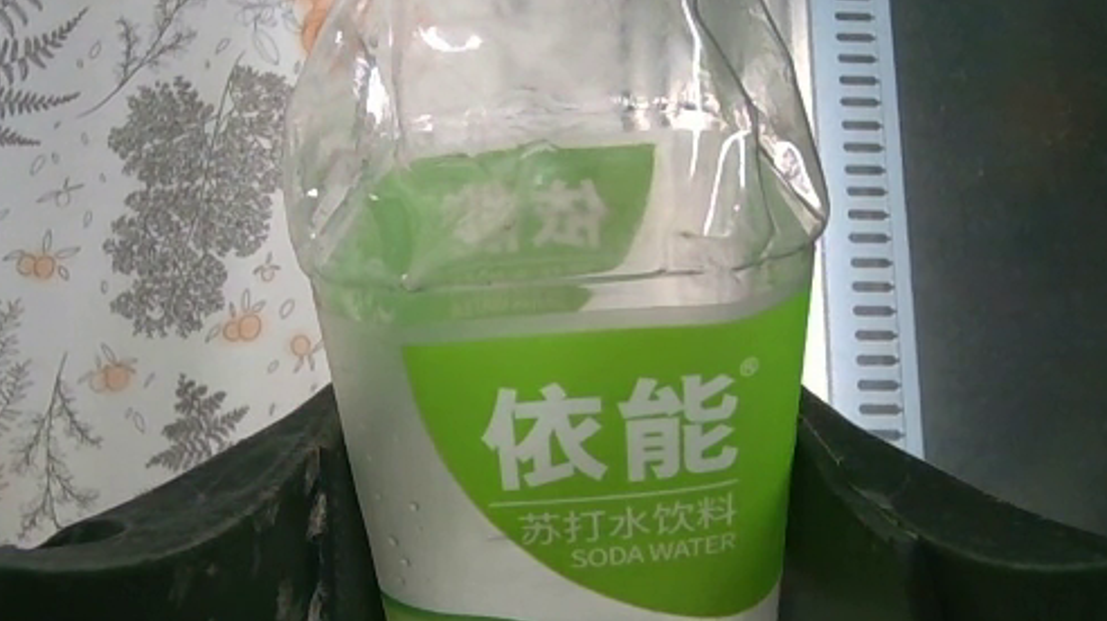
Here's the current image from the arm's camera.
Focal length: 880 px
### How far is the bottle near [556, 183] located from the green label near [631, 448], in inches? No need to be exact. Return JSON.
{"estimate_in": 1}

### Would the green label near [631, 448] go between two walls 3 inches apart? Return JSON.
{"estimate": true}

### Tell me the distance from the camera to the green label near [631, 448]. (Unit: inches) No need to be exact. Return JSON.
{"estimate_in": 4}

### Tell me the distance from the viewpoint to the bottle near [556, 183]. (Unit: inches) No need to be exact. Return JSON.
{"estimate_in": 3}

